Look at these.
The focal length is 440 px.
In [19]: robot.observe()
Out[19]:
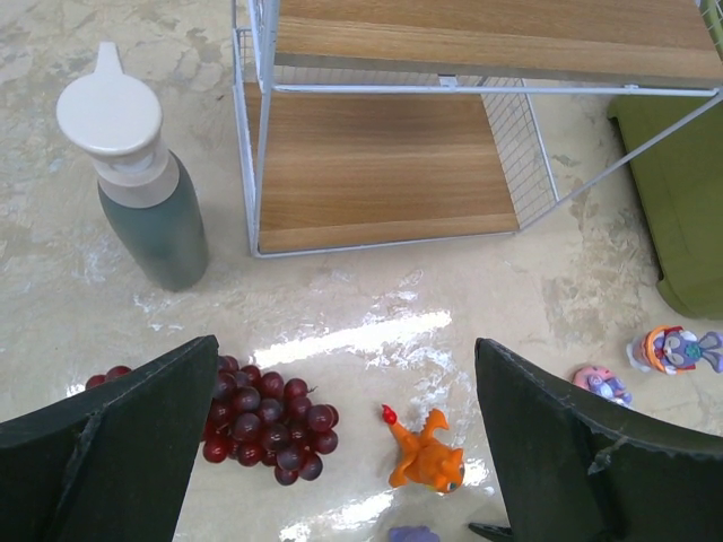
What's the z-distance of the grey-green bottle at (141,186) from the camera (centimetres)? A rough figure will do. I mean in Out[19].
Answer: 26 centimetres.
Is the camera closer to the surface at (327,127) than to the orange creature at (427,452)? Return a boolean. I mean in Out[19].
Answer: False
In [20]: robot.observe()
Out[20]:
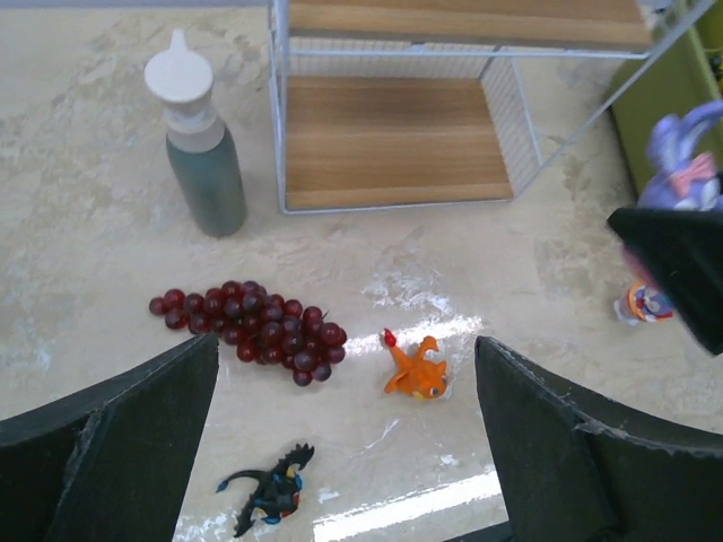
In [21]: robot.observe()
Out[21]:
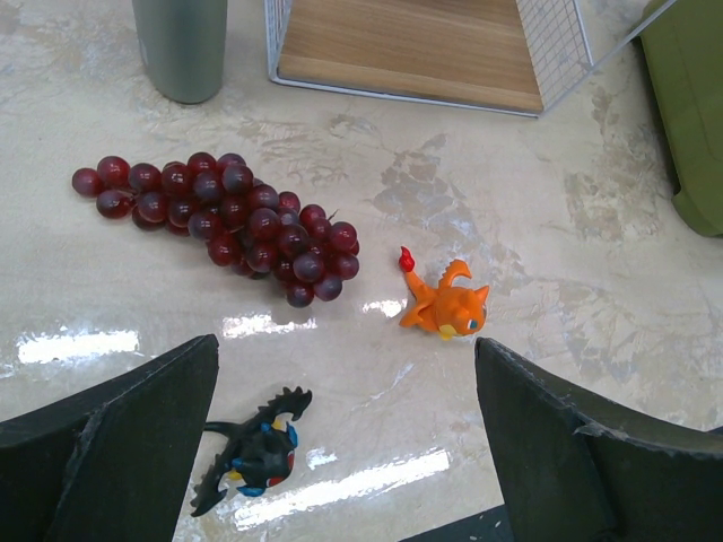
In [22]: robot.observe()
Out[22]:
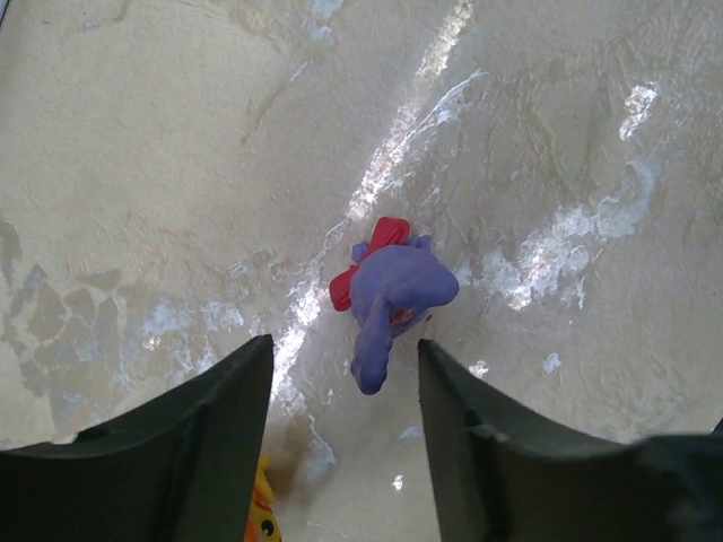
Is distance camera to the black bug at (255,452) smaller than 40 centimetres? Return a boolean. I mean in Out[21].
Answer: True
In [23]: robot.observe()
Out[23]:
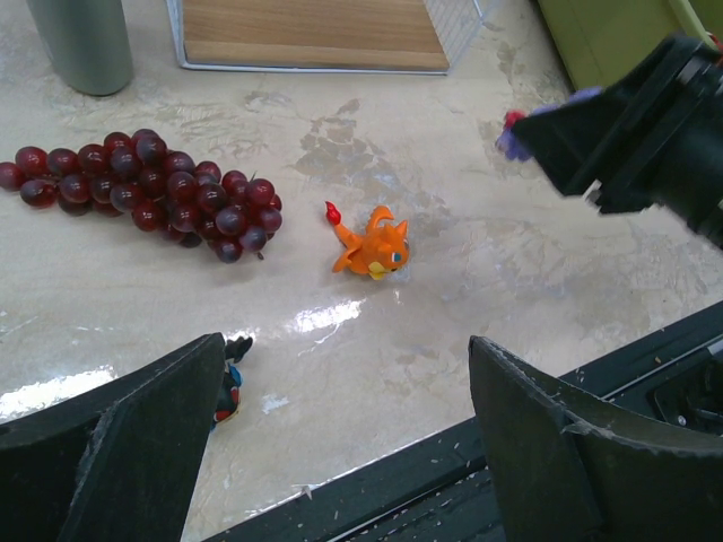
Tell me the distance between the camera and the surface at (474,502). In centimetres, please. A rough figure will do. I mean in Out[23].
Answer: 36 centimetres.
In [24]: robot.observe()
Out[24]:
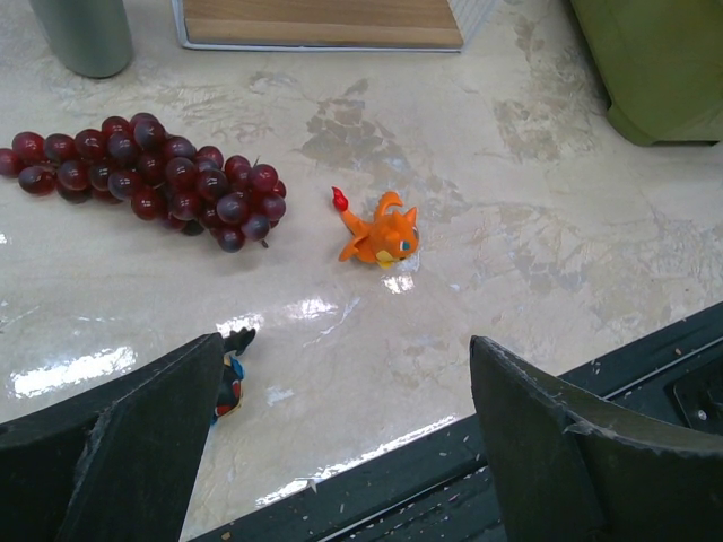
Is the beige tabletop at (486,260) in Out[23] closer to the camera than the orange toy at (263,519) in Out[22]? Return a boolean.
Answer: False
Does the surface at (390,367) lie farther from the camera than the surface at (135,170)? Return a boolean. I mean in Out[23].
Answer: True
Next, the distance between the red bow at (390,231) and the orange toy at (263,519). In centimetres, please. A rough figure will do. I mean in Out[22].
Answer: 13 centimetres.
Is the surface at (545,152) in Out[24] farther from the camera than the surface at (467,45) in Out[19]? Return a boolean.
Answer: True
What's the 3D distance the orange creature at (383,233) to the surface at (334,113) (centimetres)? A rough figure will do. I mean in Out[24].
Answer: 16 centimetres.
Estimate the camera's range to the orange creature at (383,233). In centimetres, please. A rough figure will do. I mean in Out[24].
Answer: 34 centimetres.
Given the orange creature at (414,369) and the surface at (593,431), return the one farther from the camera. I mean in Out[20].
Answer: The orange creature at (414,369).
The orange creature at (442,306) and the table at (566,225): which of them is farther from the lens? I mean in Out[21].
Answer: The table.
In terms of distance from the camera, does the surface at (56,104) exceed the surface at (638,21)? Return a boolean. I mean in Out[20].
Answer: True
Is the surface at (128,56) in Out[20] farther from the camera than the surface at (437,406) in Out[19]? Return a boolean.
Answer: True
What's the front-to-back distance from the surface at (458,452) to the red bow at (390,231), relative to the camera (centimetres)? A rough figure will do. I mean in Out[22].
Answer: 8 centimetres.
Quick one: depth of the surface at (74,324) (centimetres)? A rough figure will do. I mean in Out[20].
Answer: 44 centimetres.
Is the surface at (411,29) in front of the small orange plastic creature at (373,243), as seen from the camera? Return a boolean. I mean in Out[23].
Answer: False
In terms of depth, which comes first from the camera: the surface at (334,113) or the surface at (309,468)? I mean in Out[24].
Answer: The surface at (309,468).
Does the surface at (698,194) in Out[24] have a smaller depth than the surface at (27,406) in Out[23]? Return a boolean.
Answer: False
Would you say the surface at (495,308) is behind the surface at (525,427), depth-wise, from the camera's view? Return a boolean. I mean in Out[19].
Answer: True
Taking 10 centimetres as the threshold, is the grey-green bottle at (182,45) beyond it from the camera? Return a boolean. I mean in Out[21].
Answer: True
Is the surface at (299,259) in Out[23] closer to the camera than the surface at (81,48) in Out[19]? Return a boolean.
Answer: True
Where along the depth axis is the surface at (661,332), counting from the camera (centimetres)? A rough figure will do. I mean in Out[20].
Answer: 56 centimetres.
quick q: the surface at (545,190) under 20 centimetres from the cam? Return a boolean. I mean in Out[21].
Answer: False
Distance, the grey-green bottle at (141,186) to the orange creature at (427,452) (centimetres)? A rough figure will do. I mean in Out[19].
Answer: 30 centimetres.
